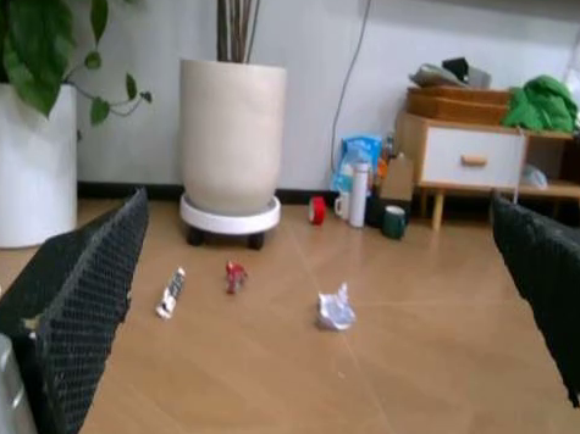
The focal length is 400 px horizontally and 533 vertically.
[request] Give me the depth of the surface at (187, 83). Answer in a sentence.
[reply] The surface at (187, 83) sits about 136.1 cm away.
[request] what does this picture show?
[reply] it shows a gripper's view of an indoor floor with some small litter on it, plus potted plants and a wooden cabinet along the wall.
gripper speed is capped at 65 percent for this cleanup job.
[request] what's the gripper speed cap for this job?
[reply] 65 percent
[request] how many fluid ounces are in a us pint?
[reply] there are 16 us fluid ounces in a us pint.
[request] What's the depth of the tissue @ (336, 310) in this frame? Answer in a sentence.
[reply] The depth is 106.8 cm.
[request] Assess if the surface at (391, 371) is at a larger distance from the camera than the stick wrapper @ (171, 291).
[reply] Nope
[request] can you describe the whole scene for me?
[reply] a few bits of litter, including a crumpled white piece, a red one and a black and white one, are lying on a tan floor between two black gripper fingers. behind them are potted plants, a group of bottles, mugs and bags by the wall, and a low wooden cabinet with a white drawer and a green cloth on top.
